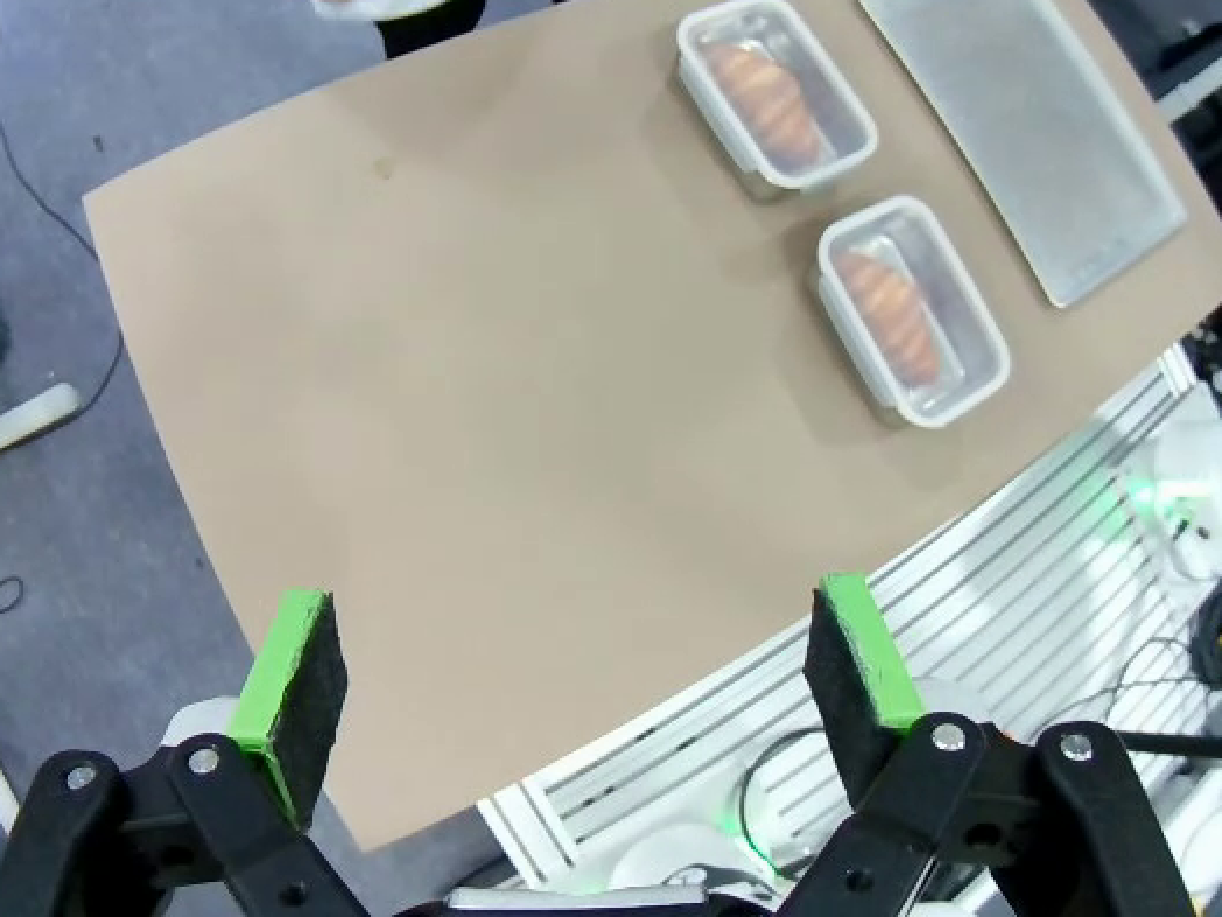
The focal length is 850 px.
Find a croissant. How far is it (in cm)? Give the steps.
Location: (889, 299)
Endpoints: (864, 254), (933, 382)
Size in pixels = √((933 − 864)² + (382 − 254)²) = 145 px
Physical size ≈ 13.1 cm
Depth = focal length × physical size / size in pixels = 850 × 13.1 / 145 = 76.8 cm
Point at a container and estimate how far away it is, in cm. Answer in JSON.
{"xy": [775, 101], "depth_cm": 77.4}
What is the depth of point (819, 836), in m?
0.744
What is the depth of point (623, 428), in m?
0.675
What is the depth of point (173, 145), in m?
1.597
